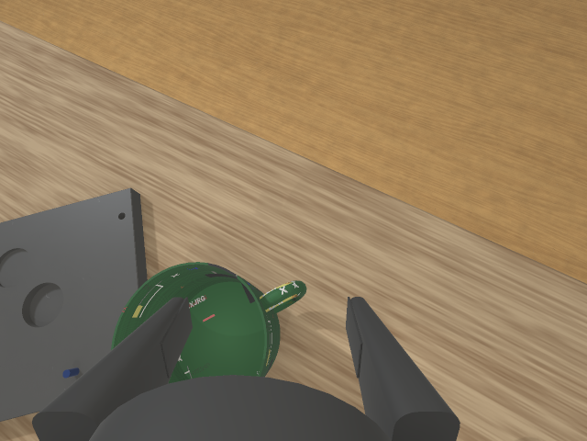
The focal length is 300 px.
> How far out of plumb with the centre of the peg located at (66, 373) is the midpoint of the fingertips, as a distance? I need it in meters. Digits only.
0.160
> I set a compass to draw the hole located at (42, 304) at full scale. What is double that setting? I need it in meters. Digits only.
0.034
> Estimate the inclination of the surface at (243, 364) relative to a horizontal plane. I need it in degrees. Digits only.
0
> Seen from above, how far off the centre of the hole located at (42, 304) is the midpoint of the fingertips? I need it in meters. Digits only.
0.194
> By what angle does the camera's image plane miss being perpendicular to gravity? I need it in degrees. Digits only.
19
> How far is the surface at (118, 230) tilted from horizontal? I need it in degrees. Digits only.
0
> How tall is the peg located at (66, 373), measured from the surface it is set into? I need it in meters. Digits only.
0.009
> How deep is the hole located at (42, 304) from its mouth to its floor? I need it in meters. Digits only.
0.006
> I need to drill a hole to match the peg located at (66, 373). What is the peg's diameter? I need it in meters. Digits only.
0.005
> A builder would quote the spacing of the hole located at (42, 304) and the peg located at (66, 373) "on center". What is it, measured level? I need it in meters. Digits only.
0.061
